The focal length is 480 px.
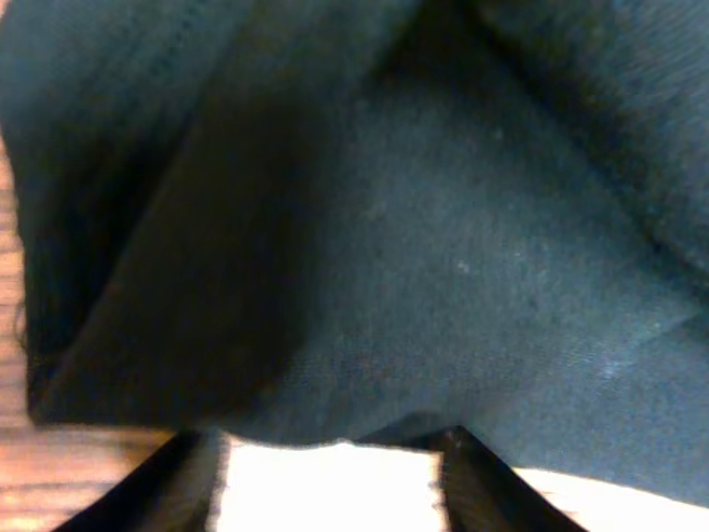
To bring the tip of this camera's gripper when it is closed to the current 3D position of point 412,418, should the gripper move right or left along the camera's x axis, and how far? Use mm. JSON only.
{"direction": "right", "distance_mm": 17}

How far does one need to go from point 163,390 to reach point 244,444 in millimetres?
21

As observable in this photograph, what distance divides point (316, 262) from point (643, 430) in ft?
0.257

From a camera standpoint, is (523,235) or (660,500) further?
(660,500)

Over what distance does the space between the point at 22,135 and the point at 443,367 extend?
0.283 ft

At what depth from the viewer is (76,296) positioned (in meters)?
0.085

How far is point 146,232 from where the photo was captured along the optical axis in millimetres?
85

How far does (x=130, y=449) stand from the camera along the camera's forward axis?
0.313ft

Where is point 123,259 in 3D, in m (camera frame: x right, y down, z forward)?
(-0.042, -0.001, 0.085)

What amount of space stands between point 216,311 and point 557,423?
72 mm

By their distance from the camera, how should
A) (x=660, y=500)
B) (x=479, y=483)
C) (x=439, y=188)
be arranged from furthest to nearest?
(x=660, y=500)
(x=439, y=188)
(x=479, y=483)

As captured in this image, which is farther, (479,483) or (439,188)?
(439,188)

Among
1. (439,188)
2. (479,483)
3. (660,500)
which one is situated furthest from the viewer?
(660,500)

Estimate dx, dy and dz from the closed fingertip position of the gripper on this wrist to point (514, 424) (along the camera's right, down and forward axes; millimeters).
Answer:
(38, -2, 4)

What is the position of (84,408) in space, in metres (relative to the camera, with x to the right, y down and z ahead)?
(-0.052, 0.027, 0.089)

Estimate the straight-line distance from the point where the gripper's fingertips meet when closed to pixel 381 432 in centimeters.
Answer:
1.1

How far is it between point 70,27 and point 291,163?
4.4 cm

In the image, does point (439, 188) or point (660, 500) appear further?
point (660, 500)

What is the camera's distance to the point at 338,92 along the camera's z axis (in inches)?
3.19

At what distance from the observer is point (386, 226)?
0.285ft

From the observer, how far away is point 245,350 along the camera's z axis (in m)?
0.089

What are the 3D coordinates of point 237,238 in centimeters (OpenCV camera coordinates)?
(-2.1, -0.5, 8.5)

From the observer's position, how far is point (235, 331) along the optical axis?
8.8 cm

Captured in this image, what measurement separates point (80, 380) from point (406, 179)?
0.071 metres

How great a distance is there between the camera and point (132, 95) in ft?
0.264

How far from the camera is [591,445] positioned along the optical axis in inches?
4.03

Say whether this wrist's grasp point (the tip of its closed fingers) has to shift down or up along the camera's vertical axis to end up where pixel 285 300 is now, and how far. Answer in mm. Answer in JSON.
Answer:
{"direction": "up", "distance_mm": 28}
